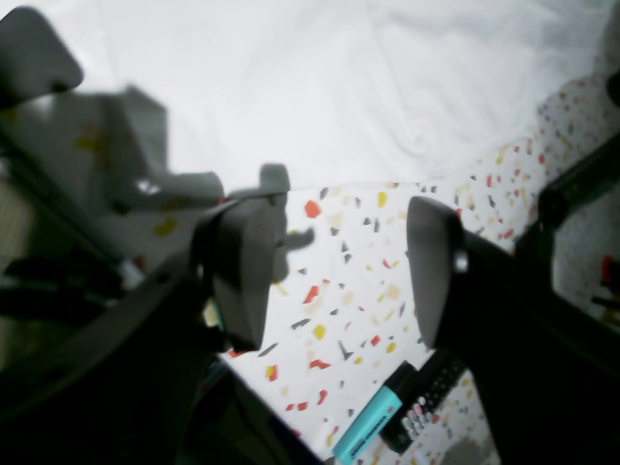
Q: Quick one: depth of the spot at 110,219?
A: Roughly 190 millimetres.
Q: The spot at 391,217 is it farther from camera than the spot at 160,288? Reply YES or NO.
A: YES.
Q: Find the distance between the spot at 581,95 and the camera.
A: Roughly 436 millimetres.
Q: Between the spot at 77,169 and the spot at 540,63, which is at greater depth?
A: The spot at 540,63.
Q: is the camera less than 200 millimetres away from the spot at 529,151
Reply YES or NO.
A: NO.
